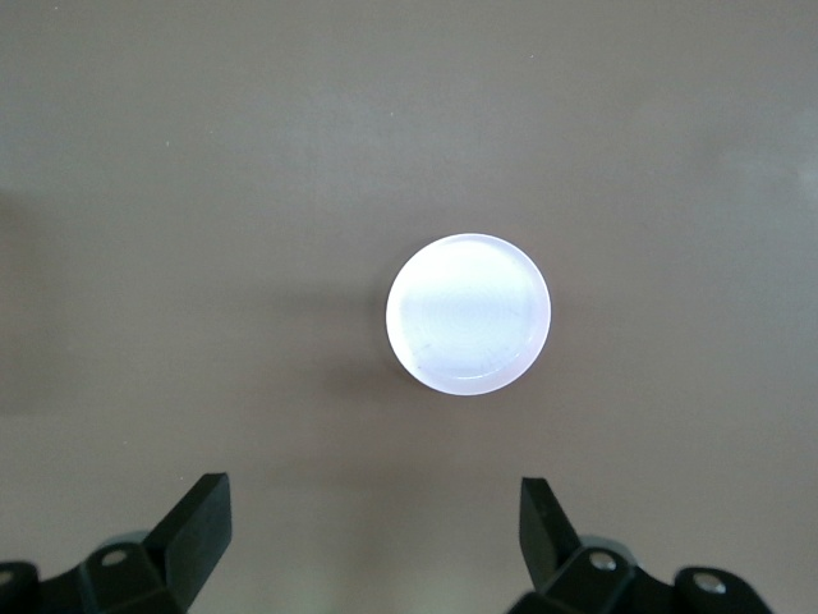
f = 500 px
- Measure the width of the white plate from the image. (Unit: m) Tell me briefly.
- About 0.185m, judging by the image.
